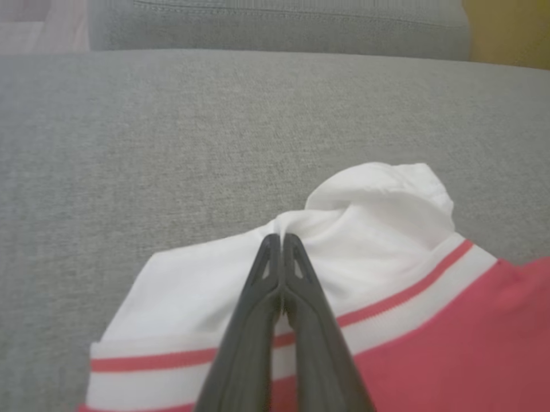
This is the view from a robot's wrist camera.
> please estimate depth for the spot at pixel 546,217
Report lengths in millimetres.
I'd estimate 150 millimetres.
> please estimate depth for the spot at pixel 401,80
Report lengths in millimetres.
I'd estimate 215 millimetres.
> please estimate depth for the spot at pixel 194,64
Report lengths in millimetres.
I'd estimate 192 millimetres.
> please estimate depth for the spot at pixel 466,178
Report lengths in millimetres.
I'd estimate 158 millimetres.
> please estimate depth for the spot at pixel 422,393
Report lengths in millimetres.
I'd estimate 86 millimetres.
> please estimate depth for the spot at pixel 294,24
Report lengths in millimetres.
I'd estimate 348 millimetres.
